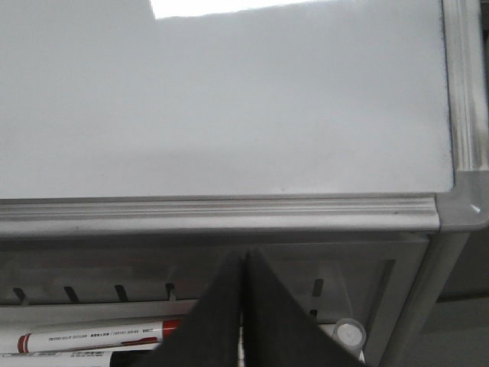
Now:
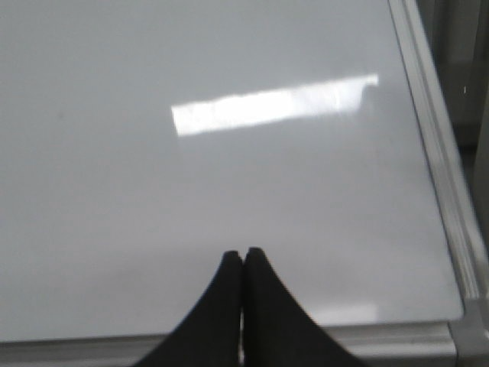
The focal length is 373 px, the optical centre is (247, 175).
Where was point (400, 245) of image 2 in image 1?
[396, 112]
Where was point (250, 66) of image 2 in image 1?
out of view
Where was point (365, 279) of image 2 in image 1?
[352, 148]
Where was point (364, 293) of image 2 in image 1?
[348, 162]
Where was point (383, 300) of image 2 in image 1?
[369, 170]
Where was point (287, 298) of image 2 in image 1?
on the gripper
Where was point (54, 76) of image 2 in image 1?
out of view
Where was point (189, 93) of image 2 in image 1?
out of view
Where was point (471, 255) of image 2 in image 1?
[473, 125]
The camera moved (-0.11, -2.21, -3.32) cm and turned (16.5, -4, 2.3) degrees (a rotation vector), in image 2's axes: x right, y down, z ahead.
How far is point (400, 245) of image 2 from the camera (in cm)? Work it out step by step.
In image 1: (396, 112)
Lens distortion: small
With the camera's turn undone = (396, 112) rotated by (-16.5, 4, -2.3) degrees = (425, 213)
Parallax in y = 213 - 245 = -32 px
Pixels from centre = 213 - 175 = 38 px
Depth = (focal length × move down - pixels from centre × move ahead) / parallax = (373 × (-2.21) - 38 × (-3.32)) / (-32) = (-824.33 - (-126.16)) / (-32) = -698.17 / (-32) = 21.8 cm
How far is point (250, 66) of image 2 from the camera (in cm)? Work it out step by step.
In image 1: out of view, so can't triangulate
Estimated depth ≈ 27.9 cm
